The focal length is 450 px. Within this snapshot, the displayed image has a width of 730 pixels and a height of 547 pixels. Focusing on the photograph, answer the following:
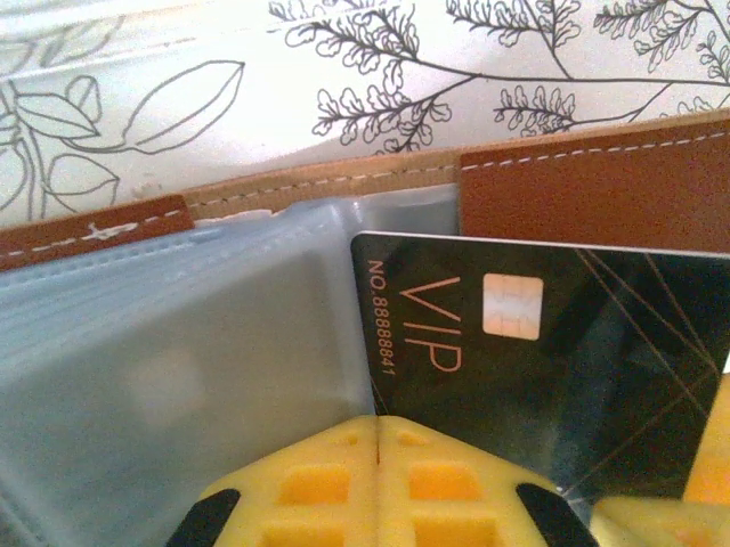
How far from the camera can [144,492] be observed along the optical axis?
0.230 ft

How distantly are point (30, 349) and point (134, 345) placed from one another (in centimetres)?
1.3

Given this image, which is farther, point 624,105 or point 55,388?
point 624,105

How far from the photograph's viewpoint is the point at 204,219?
71 millimetres

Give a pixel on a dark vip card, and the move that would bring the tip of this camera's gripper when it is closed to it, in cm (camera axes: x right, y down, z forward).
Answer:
[548, 342], offset (2.6, -2.4, -2.4)

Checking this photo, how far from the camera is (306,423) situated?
82 mm

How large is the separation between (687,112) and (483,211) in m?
0.06

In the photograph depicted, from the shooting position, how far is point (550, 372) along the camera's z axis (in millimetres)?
72

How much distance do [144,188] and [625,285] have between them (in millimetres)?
72

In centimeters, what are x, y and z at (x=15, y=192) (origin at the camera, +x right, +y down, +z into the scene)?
(-5.0, -1.2, 6.2)

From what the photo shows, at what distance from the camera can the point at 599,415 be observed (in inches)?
2.83

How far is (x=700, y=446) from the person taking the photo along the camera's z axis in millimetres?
70

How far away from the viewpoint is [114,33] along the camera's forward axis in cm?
5.8

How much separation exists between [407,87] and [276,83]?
0.073 feet

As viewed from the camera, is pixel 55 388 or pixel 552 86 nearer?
pixel 55 388

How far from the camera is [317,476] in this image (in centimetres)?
7.0

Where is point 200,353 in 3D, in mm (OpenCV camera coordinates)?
(-26, 12, 68)

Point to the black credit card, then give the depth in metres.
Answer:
(570, 365), 0.070 metres
